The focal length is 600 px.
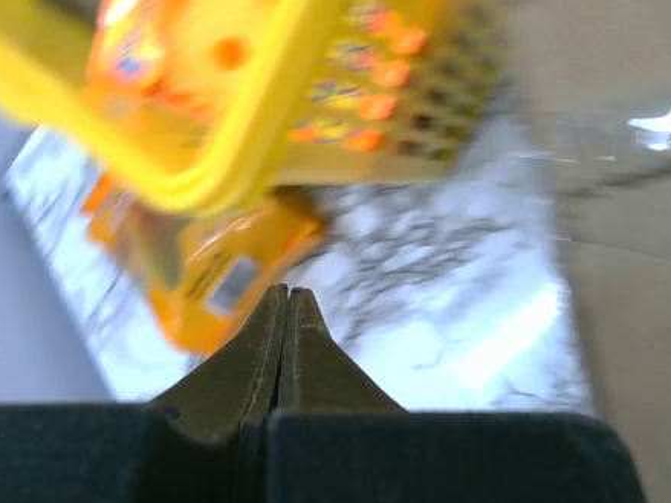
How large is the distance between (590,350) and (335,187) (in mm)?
283

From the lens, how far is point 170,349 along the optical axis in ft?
1.686

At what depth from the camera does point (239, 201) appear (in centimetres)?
18.7

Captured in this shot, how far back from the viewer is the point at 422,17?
0.246 meters

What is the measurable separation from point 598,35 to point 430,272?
237 millimetres

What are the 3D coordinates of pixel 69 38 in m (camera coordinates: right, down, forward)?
(-0.147, -0.118, 0.320)

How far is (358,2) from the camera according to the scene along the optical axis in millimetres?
179

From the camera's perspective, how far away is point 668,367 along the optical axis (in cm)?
16.3

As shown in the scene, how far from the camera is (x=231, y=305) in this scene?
0.421m

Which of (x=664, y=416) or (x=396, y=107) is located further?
(x=396, y=107)

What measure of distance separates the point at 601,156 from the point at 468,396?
0.243 m

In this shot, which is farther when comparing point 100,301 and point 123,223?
point 100,301

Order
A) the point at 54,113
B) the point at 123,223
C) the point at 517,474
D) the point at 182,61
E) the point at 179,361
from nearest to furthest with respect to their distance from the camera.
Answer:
the point at 517,474
the point at 54,113
the point at 182,61
the point at 123,223
the point at 179,361

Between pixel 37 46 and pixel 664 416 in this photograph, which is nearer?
pixel 664 416

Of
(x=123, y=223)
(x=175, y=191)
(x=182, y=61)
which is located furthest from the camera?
(x=123, y=223)

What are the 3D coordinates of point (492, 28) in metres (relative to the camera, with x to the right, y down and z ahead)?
(0.084, -0.120, 0.318)

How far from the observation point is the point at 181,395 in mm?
81

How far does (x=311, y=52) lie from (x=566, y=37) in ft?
0.253

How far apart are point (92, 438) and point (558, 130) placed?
0.567 feet

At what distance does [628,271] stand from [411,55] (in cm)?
13.6

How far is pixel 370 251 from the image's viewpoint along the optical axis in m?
0.421

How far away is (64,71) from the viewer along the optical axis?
0.825 ft

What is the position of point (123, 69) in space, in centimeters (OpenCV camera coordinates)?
(-9.6, -8.2, 26.4)
